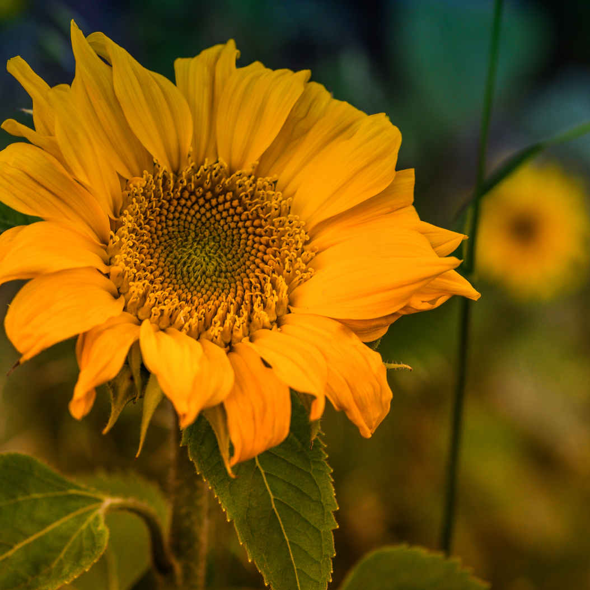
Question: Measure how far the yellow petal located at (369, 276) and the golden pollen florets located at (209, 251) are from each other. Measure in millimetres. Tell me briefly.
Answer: Looks like 56 mm.

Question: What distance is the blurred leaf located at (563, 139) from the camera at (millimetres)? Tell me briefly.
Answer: Roughly 230 mm.

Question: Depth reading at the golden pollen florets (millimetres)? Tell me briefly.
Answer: The camera is 232 mm from the golden pollen florets.

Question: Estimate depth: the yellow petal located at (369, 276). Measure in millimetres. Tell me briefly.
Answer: Estimated at 195 mm.

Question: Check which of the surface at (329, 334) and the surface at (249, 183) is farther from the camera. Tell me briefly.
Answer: The farther one is the surface at (249, 183).

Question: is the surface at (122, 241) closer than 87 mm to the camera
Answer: no

